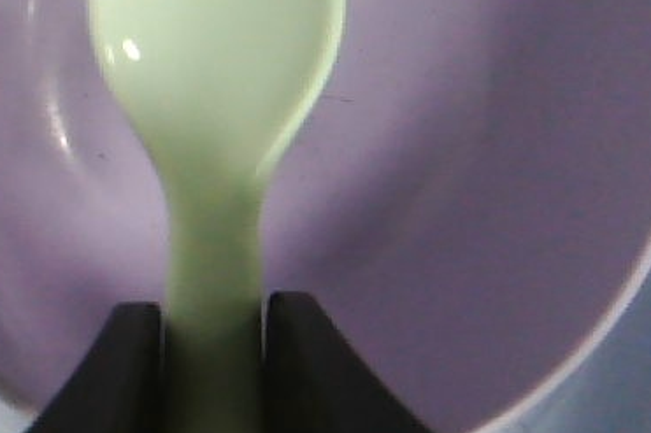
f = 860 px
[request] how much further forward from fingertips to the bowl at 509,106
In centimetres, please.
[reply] 6.0 cm
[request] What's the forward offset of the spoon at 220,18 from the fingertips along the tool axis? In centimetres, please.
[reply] 1.8 cm
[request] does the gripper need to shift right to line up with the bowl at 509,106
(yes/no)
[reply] Yes
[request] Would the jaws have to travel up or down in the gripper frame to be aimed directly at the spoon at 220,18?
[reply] Up
